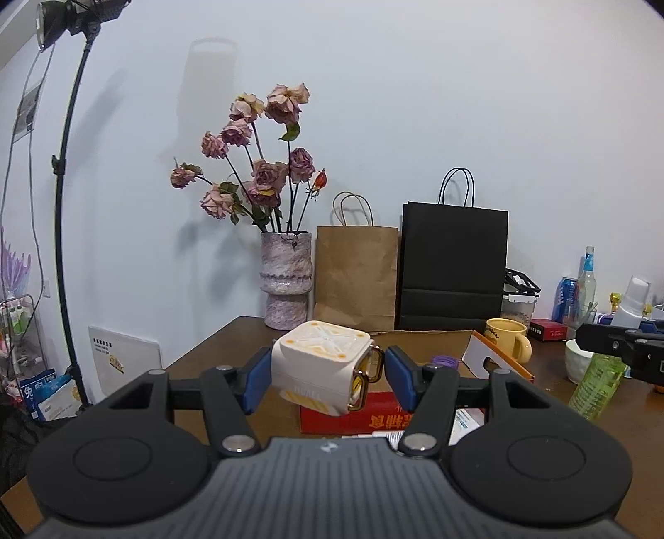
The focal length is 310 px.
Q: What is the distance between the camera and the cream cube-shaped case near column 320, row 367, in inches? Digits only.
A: 5.2
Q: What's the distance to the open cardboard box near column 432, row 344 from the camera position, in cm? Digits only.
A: 56.5
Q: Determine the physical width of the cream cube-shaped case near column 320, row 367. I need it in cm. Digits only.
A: 5.2
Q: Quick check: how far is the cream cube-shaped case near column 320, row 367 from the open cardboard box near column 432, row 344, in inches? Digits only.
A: 19.1
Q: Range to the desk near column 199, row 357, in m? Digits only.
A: 0.551
